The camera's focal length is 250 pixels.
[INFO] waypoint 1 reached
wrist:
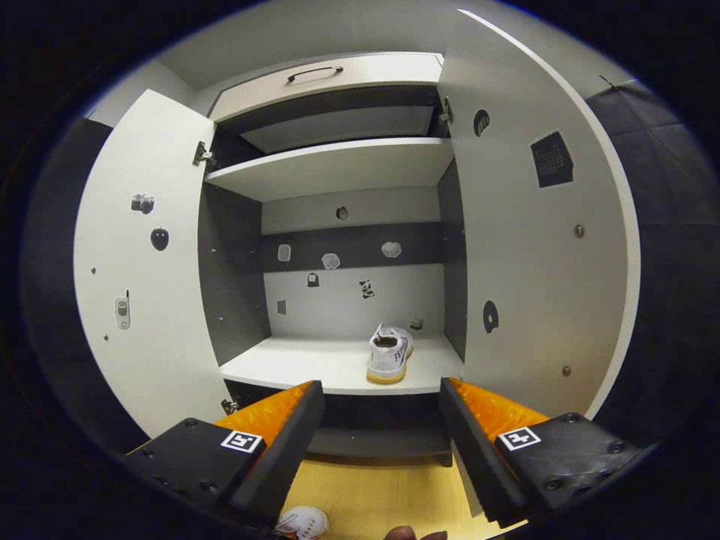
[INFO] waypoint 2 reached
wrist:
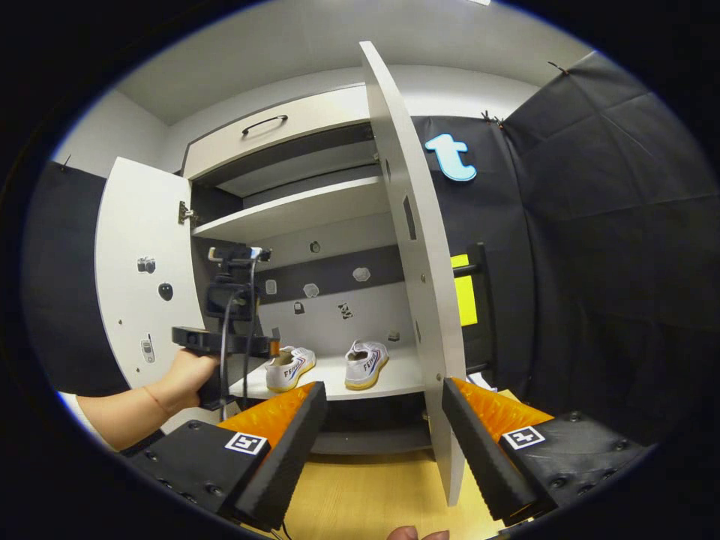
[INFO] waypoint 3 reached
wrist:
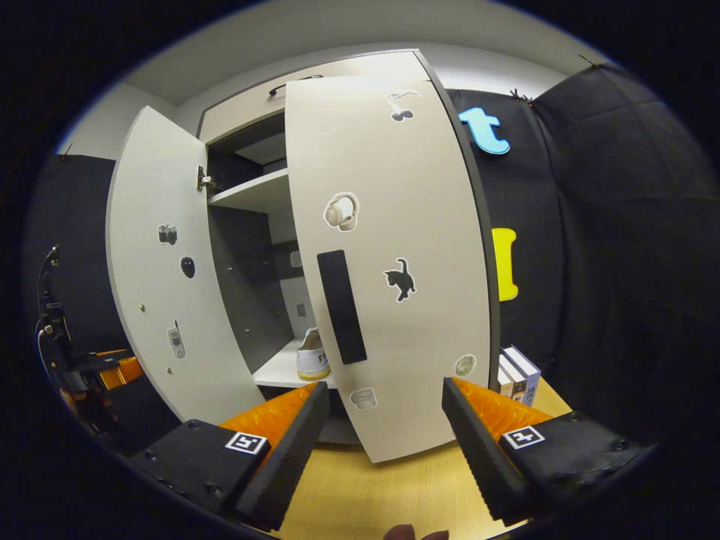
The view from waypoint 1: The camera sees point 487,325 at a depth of 0.240 m.
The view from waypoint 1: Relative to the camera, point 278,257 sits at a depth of 0.661 m.
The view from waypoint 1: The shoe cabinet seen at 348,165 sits 0.441 m from the camera.
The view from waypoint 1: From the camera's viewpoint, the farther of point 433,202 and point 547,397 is point 433,202.
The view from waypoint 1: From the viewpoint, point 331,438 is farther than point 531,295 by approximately 0.253 m.
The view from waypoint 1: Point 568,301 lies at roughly 0.104 m from the camera.
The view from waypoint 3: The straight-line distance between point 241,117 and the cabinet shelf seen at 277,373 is 0.655 m.
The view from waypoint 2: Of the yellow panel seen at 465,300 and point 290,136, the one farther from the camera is the yellow panel seen at 465,300.
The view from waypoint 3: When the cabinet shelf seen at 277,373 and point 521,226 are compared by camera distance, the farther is point 521,226.
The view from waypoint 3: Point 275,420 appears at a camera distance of 0.090 m.
